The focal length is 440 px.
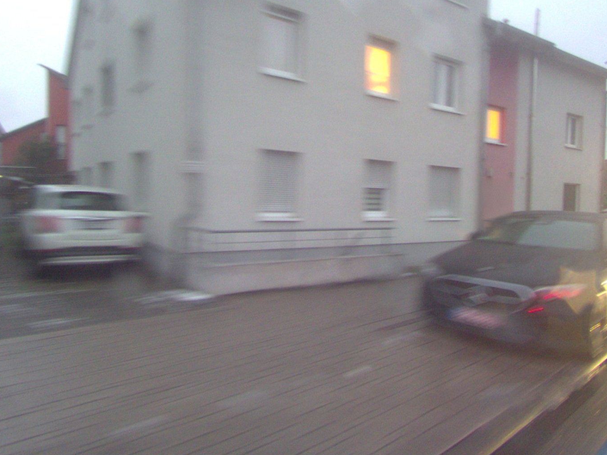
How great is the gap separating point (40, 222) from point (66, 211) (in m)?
0.43

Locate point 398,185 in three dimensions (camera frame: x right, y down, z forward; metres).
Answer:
(2.24, -0.97, 10.67)

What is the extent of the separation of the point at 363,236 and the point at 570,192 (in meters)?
14.1

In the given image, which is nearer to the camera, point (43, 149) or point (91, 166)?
point (91, 166)

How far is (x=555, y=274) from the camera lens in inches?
181

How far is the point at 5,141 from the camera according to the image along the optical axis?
1227 inches

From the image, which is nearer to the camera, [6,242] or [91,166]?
[6,242]

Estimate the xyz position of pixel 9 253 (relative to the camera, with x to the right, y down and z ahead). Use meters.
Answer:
(-6.45, 0.56, 9.39)

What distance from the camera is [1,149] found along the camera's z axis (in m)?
31.2

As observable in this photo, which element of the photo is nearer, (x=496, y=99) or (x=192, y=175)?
(x=192, y=175)

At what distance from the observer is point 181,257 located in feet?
24.5

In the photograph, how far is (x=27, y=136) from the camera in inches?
1225

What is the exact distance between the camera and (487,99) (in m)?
13.4

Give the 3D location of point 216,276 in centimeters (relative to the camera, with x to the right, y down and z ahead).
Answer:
(-131, 71, 668)

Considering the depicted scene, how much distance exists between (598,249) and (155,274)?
22.5 feet

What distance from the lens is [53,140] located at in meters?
28.0

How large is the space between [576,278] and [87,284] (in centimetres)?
665

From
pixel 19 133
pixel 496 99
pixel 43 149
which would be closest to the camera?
pixel 496 99

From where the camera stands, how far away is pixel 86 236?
7.19m

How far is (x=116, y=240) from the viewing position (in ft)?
24.4

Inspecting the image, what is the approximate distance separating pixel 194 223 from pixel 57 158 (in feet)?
82.5

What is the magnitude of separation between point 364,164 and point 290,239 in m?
3.22

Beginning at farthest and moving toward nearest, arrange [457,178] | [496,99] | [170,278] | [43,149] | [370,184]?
[43,149] → [496,99] → [457,178] → [370,184] → [170,278]
